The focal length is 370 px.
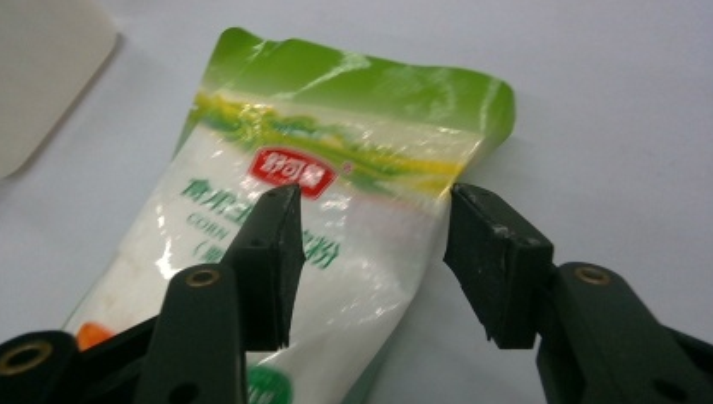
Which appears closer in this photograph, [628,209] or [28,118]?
[628,209]

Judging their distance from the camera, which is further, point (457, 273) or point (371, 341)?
point (371, 341)

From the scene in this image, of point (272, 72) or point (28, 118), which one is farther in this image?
point (28, 118)

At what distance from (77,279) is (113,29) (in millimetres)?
170

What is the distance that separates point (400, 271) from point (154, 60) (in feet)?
0.717

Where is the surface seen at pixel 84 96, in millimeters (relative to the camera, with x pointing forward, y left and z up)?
(244, 181, 70)

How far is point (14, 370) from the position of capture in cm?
5.3

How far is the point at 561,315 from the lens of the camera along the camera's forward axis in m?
0.066

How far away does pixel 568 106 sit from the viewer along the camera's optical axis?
0.540ft

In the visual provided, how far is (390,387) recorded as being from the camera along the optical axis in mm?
142

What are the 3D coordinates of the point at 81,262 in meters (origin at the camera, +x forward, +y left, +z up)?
(0.189, 0.142, -0.031)

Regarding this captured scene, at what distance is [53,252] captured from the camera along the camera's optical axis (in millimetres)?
196

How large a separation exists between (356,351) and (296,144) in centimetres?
8.9

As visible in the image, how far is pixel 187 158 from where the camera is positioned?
17.3 centimetres

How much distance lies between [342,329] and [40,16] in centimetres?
23.5

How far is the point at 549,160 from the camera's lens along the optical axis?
157mm

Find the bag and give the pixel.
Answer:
(335, 194)

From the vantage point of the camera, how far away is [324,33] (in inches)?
8.58
